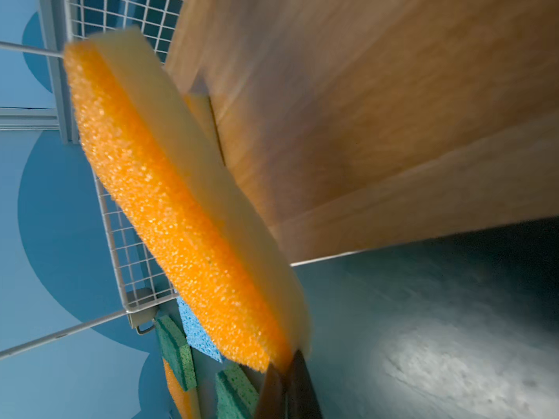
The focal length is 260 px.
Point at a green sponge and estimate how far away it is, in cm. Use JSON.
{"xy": [175, 348], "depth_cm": 38.6}
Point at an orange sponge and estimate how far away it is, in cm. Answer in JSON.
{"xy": [154, 157], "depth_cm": 7.0}
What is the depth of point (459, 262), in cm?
9.1
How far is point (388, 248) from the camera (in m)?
0.11
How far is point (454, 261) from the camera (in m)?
0.09
